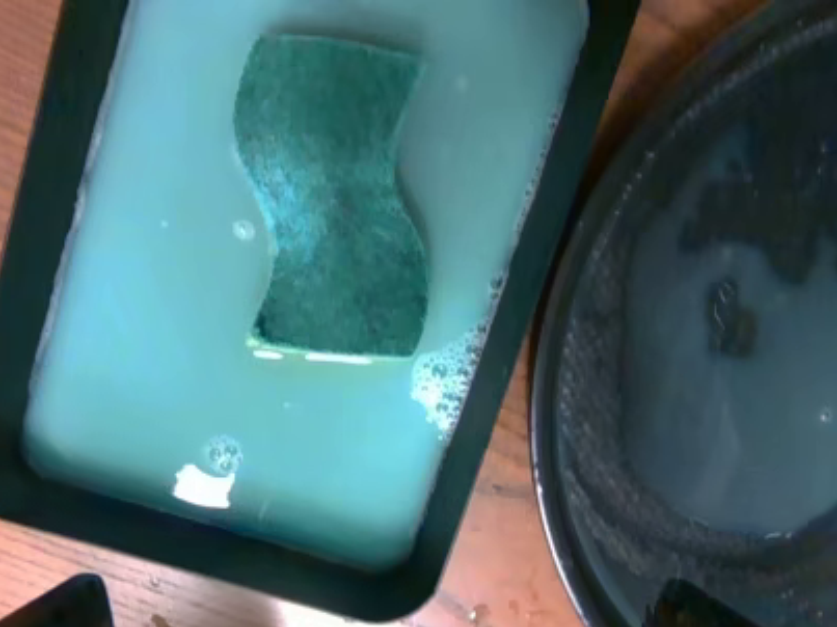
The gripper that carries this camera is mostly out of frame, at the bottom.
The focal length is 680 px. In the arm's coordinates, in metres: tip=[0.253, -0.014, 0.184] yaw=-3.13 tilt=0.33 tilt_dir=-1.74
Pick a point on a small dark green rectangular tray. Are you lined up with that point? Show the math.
Small dark green rectangular tray: pixel (28, 499)
Spot straight below the gripper: (352, 396)
Offset right in the picture ≈ -0.128 m
Offset up in the picture ≈ -0.039 m
Picture right, in the arm's axes = (cos(yaw), sin(yaw)) = (cos(-3.13), sin(-3.13)) = (-1.000, -0.012)
Picture up, in the arm's axes = (-sin(yaw), cos(yaw)) = (0.012, -1.000)
Move = offset right × picture right + offset up × picture up = -0.128 × (-1.000, -0.012) + (-0.039) × (0.012, -1.000) = (0.128, 0.041) m
Goal = tip + move = (0.253, -0.014) + (0.128, 0.041) = (0.381, 0.027) m
Distance to move = √(0.128² + 0.041²) = 0.134 m
Lined up (within 0.02 m)? 0.134 ≥ 0.02, so no
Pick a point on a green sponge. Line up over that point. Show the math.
Green sponge: pixel (327, 86)
Spot straight below the gripper: (352, 396)
Offset right in the picture ≈ -0.011 m
Offset up in the picture ≈ 0.117 m
Picture right, in the arm's axes = (cos(yaw), sin(yaw)) = (cos(-3.13), sin(-3.13)) = (-1.000, -0.012)
Picture up, in the arm's axes = (-sin(yaw), cos(yaw)) = (0.012, -1.000)
Move = offset right × picture right + offset up × picture up = -0.011 × (-1.000, -0.012) + 0.117 × (0.012, -1.000) = (0.012, -0.117) m
Goal = tip + move = (0.253, -0.014) + (0.012, -0.117) = (0.265, -0.131) m
Distance to move = √(0.012² + (-0.117)²) = 0.118 m
Lined up already (within 0.02 m)? 0.118 ≥ 0.02, so no
